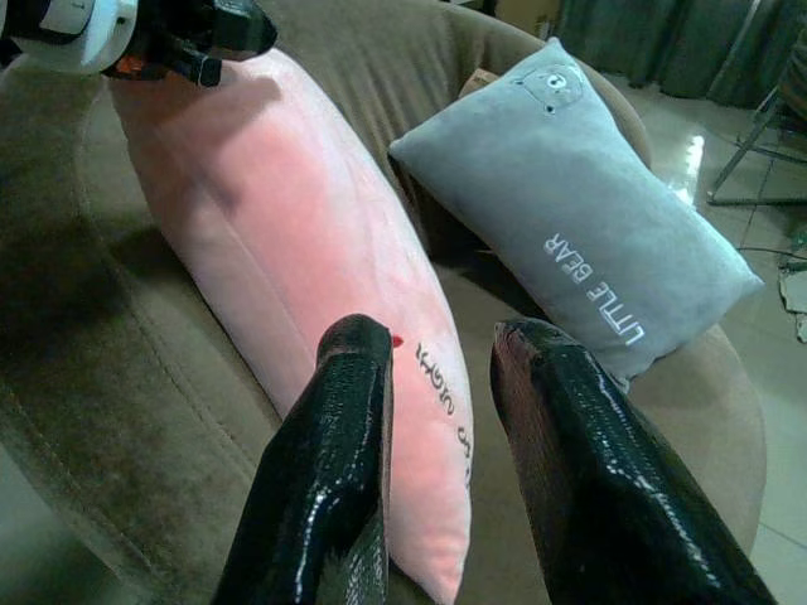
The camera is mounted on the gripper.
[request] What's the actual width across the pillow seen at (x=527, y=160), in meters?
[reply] 0.189 meters
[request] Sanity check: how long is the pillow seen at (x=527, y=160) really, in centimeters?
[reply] 36.8 centimeters
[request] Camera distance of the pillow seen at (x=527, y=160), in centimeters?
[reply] 57.5 centimeters
